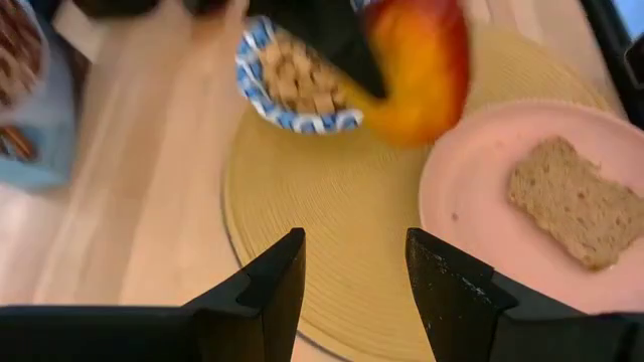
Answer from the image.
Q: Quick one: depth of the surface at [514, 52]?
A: That's 349 mm.
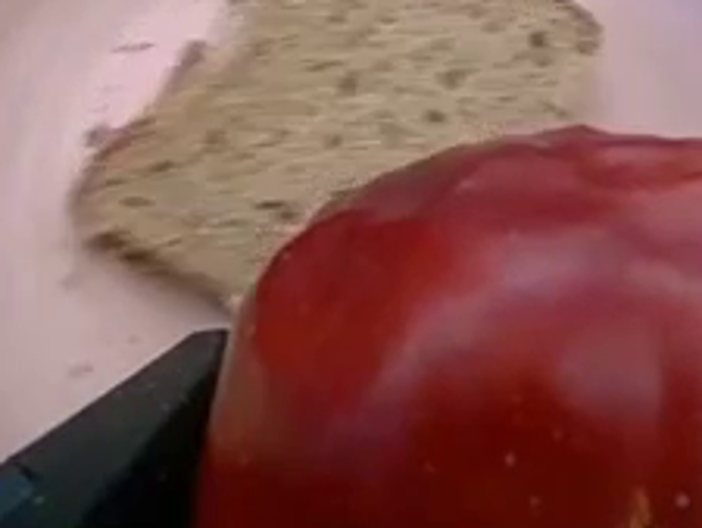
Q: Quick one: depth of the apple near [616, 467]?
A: That's 69 mm.
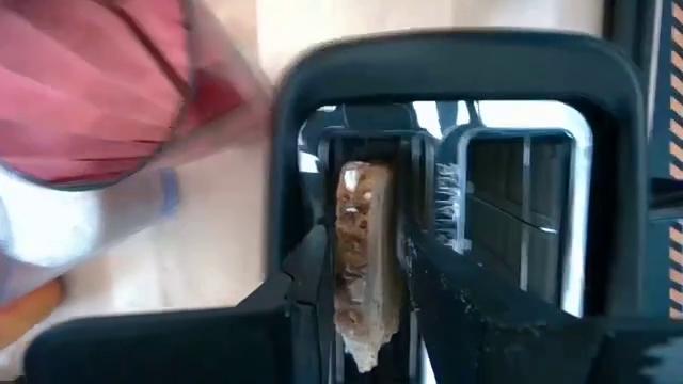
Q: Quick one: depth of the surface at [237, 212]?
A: That's 274 mm.
